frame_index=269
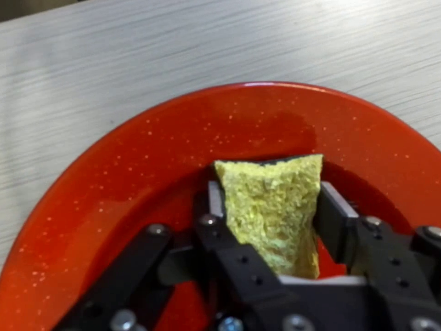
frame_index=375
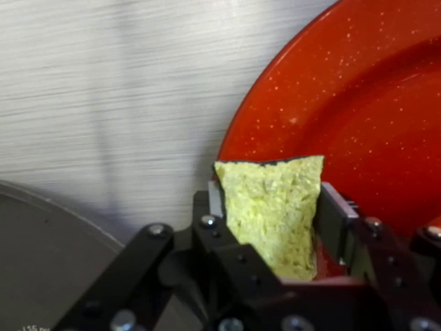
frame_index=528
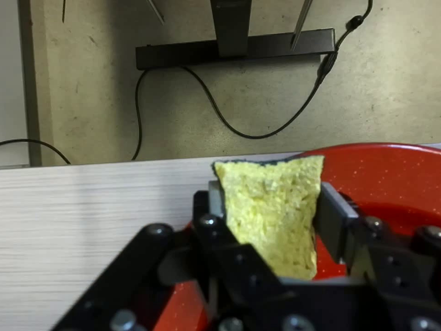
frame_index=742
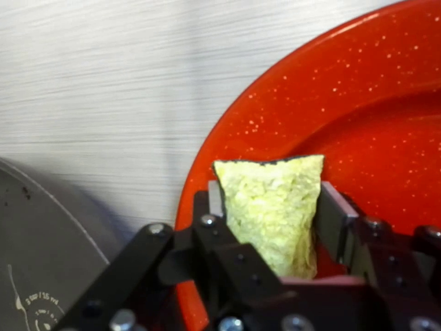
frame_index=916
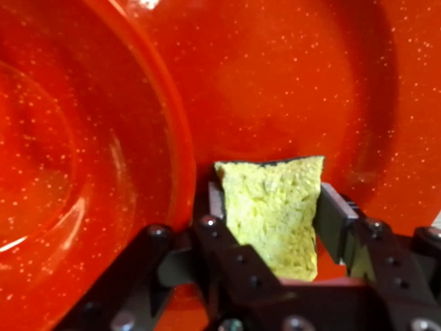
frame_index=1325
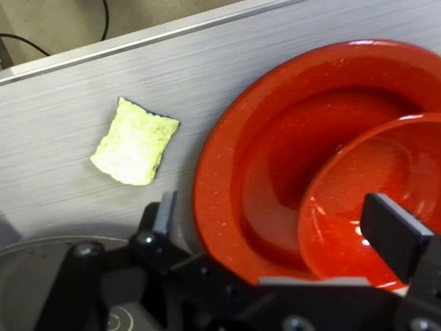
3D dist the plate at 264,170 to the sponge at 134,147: 11.5 cm
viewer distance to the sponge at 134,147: 28.3 cm
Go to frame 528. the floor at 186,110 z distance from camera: 111.7 cm
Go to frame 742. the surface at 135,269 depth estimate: 9.8 cm
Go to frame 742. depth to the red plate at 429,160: 15.2 cm
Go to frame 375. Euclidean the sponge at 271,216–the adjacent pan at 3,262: 20.1 cm
